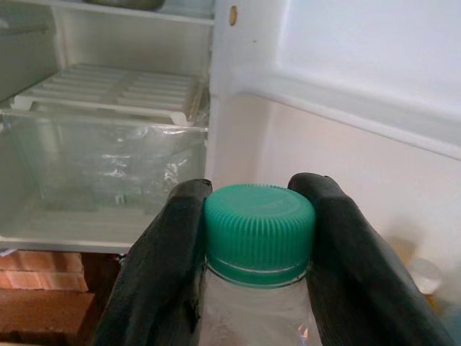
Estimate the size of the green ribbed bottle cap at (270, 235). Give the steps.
Physical size ≈ 2.7 cm
Edge pixels: (207, 235), (313, 235)
Size in pixels = 313 − 207 = 106 px
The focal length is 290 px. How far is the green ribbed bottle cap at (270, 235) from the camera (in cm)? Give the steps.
Depth = focal length × physical size / size in pixels = 290 × 2.7 / 106 = 7.4 cm
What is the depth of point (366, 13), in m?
0.234
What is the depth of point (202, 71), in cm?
75.2
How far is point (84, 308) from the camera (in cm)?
67.6
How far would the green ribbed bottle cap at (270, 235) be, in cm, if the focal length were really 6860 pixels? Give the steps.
Depth = focal length × physical size / size in pixels = 6860 × 2.7 / 106 = 174.7 cm
